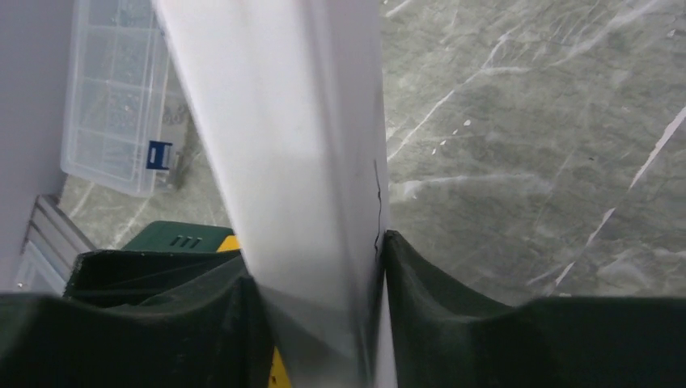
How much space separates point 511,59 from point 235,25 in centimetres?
21.2

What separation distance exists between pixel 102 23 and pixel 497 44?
0.361 m

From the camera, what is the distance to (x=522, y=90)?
225mm

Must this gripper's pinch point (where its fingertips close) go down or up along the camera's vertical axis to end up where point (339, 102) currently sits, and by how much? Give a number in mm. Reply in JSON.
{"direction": "up", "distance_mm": 39}

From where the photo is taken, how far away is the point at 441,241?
0.819ft

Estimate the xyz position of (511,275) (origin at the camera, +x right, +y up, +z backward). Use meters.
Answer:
(0.107, -0.055, -0.231)

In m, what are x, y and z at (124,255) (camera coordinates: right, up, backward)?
(-0.096, -0.027, -0.149)

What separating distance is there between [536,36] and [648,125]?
3.26 inches

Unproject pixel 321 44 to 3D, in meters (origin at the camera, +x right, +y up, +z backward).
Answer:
(-0.006, 0.030, -0.071)

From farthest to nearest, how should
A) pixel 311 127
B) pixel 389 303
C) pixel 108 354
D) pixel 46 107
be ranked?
pixel 46 107 → pixel 389 303 → pixel 311 127 → pixel 108 354

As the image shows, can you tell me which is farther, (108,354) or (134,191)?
(134,191)

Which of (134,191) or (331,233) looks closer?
(331,233)

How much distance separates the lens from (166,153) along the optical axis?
12.87 inches

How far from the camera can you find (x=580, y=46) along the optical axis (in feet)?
0.692

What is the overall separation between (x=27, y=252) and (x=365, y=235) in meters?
0.591

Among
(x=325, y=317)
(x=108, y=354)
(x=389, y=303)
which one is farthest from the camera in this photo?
(x=389, y=303)

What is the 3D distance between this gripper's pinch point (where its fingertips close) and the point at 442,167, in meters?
0.127

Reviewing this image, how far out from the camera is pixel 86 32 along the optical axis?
348mm

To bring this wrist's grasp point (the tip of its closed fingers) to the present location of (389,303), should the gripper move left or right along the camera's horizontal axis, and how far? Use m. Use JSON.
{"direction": "right", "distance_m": 0.021}

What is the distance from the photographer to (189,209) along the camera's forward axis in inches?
13.94

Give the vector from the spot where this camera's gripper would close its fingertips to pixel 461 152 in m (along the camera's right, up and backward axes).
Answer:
(0.083, 0.046, -0.093)

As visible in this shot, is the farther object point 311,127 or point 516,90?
point 516,90

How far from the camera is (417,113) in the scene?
0.835 ft

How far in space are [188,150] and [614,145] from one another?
0.351 metres

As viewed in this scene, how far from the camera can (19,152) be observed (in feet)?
1.374

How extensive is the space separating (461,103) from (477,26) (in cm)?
5.2

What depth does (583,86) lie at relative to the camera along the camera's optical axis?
0.211 meters
